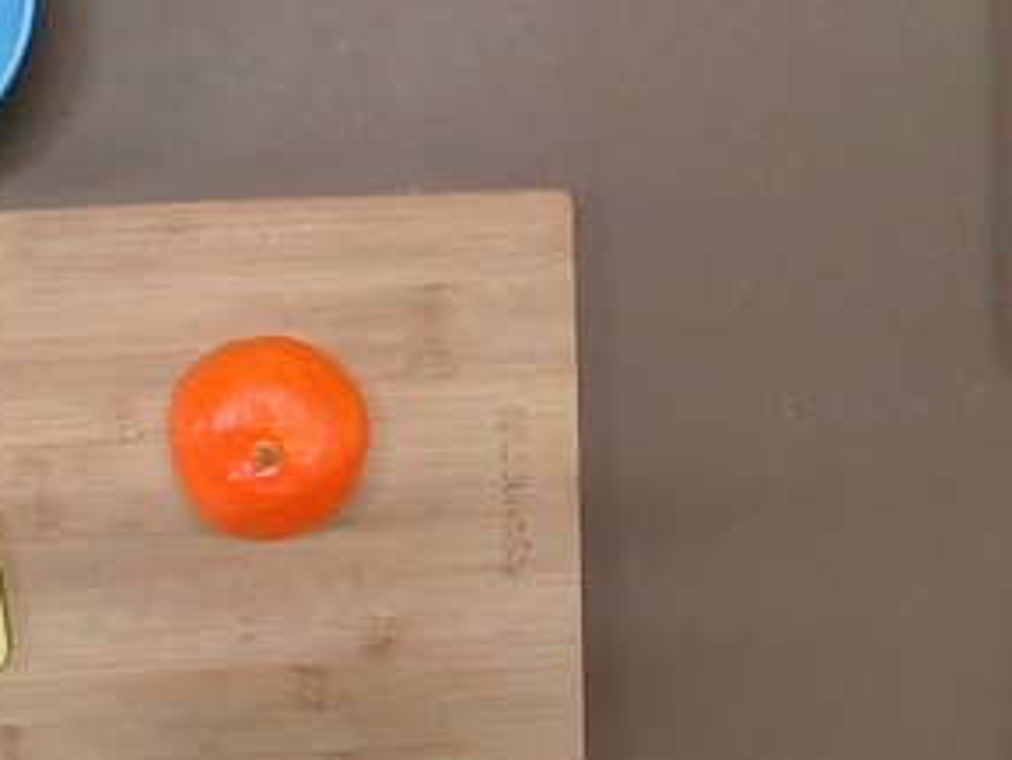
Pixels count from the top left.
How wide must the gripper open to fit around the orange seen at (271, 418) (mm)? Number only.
70
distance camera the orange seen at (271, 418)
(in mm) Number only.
478
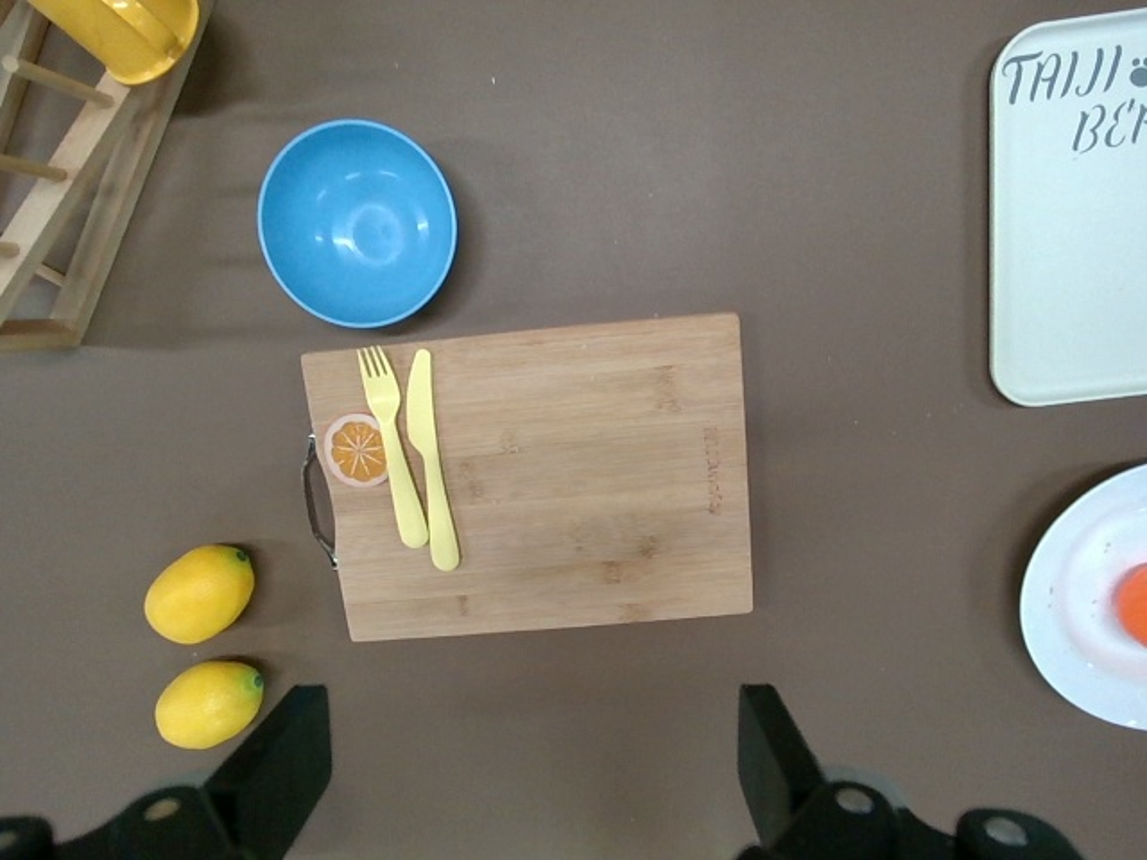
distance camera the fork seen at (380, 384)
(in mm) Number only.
522
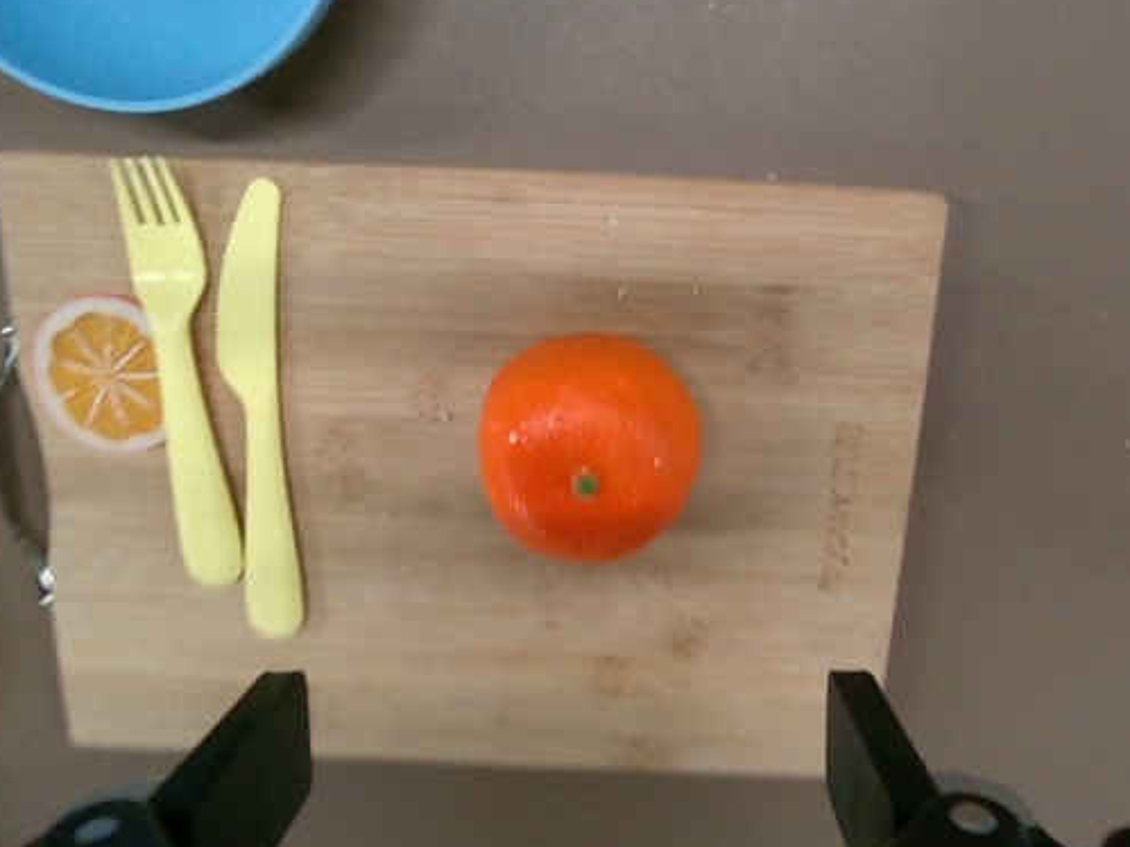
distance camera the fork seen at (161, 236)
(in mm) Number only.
301
